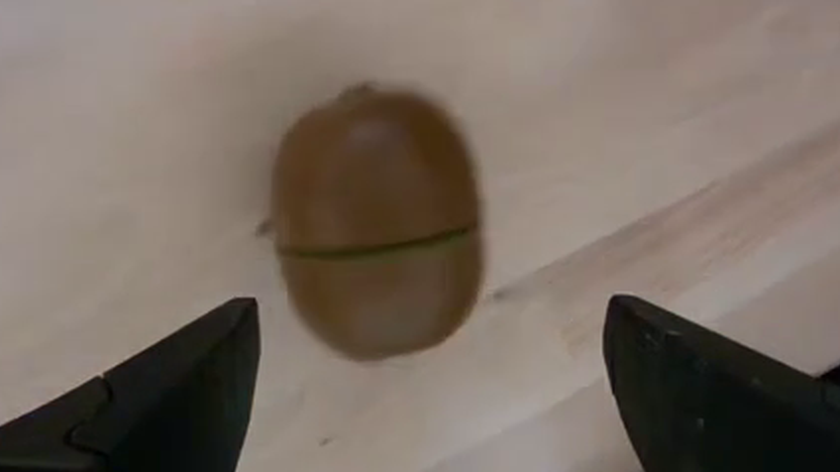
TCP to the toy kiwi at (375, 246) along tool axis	3.0 cm.
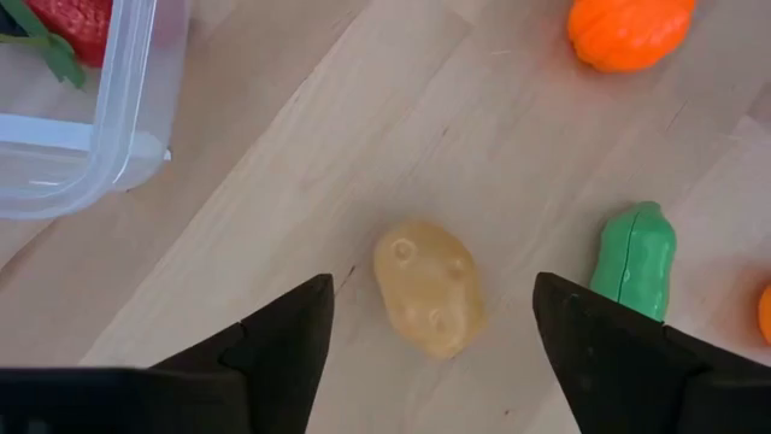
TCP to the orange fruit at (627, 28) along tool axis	9.0 cm.
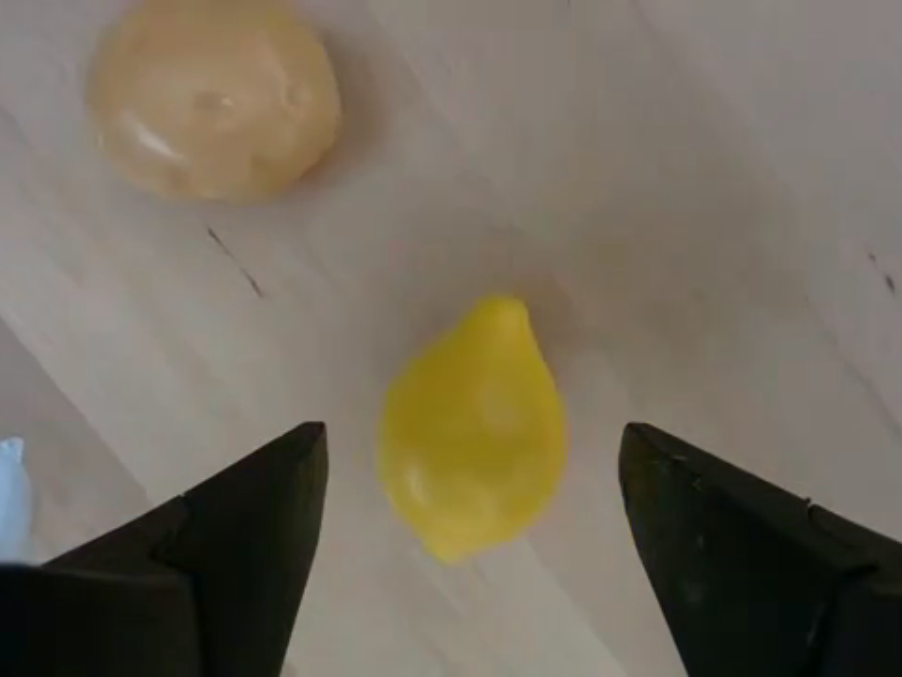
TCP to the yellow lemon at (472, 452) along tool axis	1.2 cm.
